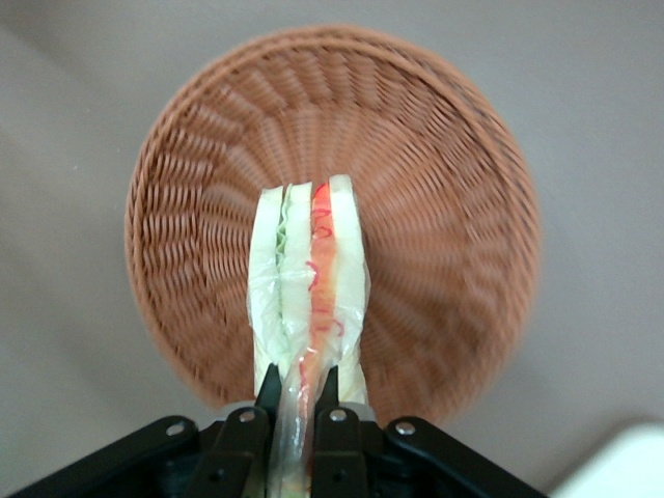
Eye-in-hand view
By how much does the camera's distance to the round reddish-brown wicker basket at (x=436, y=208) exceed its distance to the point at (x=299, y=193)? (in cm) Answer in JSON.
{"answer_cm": 11.1}
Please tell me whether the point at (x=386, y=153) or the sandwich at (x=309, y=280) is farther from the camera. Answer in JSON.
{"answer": "point at (x=386, y=153)"}
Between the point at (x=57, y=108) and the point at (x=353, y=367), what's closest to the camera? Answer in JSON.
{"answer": "point at (x=353, y=367)"}
